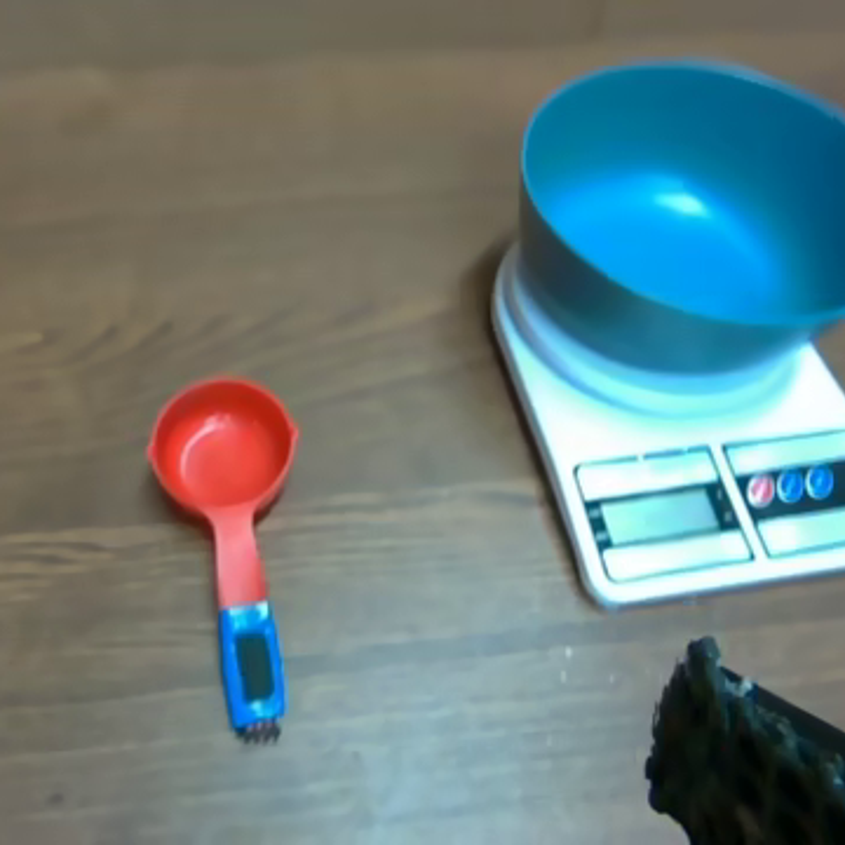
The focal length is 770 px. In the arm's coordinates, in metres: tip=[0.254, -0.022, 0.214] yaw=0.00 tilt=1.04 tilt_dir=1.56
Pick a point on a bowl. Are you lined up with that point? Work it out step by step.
Bowl: at (721, 191)
Spot straight below the gripper: below the picture
Gap right in the picture ≈ 0.219 m
Gap up in the picture ≈ 0.297 m
Picture right, in the arm's axes = (cos(yaw), sin(yaw)) = (cos(0.00), sin(0.00)) = (1.000, 0.000)
Picture up, in the arm's axes = (-sin(yaw), cos(yaw)) = (0.000, 1.000)
Move = gap right × picture right + gap up × picture up = 0.219 × (1.000, 0.000) + 0.297 × (0.000, 1.000) = (0.219, 0.297) m
New position = tip + move = (0.254, -0.022) + (0.219, 0.297) = (0.473, 0.275) m
Distance to move = √(0.219² + 0.297²) = 0.369 m
Lined up (within 0.02 m)? 0.369 ≥ 0.02, so no
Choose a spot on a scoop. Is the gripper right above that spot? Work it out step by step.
Scoop: at (226, 451)
Spot straight below the gripper: below the picture
Gap right in the picture ≈ -0.035 m
Gap up in the picture ≈ 0.166 m
Picture right, in the arm's axes = (cos(yaw), sin(yaw)) = (cos(0.00), sin(0.00)) = (1.000, 0.000)
Picture up, in the arm's axes = (-sin(yaw), cos(yaw)) = (0.000, 1.000)
Move = gap right × picture right + gap up × picture up = -0.035 × (1.000, 0.000) + 0.166 × (0.000, 1.000) = (-0.035, 0.166) m
New position = tip + move = (0.254, -0.022) + (-0.035, 0.166) = (0.219, 0.144) m
Distance to move = √((-0.035)² + 0.166²) = 0.170 m
Lined up (within 0.02 m)? 0.170 ≥ 0.02, so no
